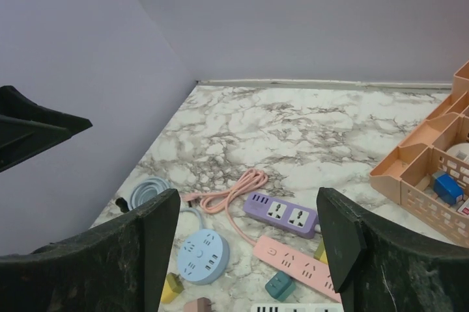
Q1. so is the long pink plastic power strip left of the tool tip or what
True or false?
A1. false

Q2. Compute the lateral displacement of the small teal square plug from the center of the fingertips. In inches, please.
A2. That's 1.4in to the right.

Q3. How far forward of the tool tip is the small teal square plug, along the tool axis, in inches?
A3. Still 2.0in.

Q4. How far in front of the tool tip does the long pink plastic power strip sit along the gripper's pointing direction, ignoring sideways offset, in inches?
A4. About 3.1in.

